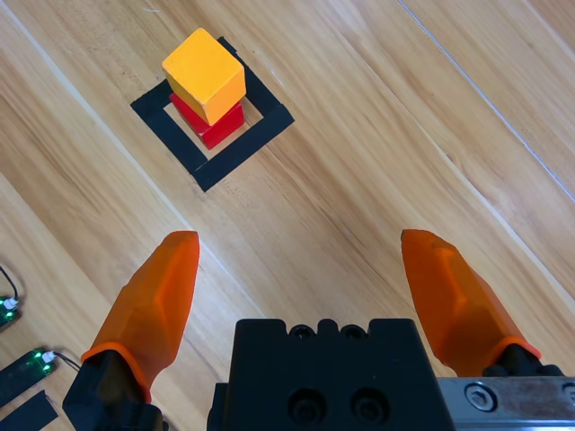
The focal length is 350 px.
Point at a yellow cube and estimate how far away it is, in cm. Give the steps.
Position in the image: (204, 74)
Endpoints: (177, 48), (233, 104)
Size in pixels = √((233 - 177)² + (104 - 48)²) = 79 px
Real size ≈ 5.1 cm
Depth = focal length × real size / size in pixels = 350 × 5.1 / 79 = 22.6 cm
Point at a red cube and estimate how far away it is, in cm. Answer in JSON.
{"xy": [210, 135], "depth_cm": 28.3}
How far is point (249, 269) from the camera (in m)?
0.300
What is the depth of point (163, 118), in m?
0.306
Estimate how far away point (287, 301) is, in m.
0.300
